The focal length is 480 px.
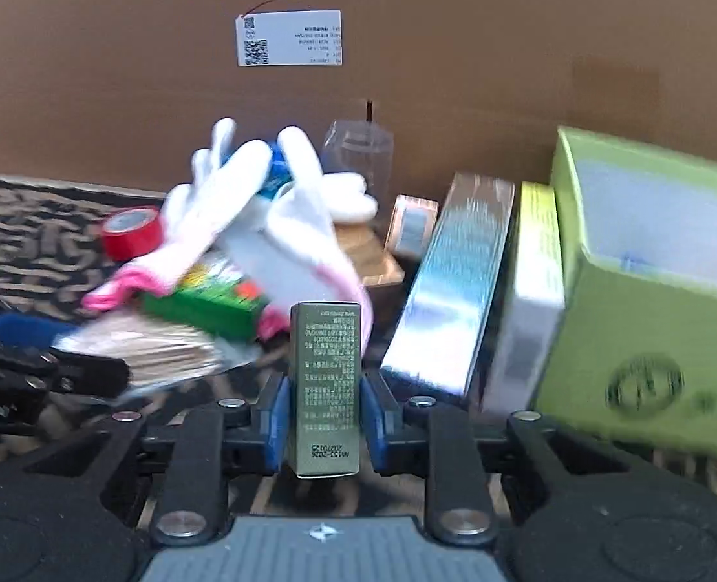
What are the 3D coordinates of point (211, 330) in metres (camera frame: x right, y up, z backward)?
(-0.074, -0.020, -0.237)

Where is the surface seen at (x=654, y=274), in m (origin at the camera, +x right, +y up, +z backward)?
(0.110, 0.005, -0.156)

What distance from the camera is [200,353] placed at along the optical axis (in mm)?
228

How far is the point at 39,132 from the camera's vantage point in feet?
1.280

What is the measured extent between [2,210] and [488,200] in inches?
16.01

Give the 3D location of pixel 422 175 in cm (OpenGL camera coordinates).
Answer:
(4.7, 8.4, -34.4)

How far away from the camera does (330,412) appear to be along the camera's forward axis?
0.128 metres

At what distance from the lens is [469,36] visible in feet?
0.928

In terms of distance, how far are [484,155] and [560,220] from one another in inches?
4.63

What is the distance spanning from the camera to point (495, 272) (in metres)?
0.240

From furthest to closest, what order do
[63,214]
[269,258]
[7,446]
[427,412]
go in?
[63,214]
[269,258]
[7,446]
[427,412]

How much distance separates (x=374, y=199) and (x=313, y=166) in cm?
6.2

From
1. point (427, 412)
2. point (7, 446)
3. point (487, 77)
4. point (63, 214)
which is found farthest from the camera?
point (63, 214)

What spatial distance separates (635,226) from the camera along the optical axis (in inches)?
11.38

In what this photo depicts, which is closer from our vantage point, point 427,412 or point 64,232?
point 427,412

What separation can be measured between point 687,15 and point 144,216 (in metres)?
0.406

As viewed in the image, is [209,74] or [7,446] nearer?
[7,446]

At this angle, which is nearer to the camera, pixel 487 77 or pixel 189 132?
pixel 487 77

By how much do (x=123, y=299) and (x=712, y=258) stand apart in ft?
1.251

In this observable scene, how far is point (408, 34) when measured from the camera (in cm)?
29.0

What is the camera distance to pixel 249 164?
0.286 meters

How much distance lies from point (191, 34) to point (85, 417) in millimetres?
283

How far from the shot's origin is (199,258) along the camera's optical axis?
0.255 meters
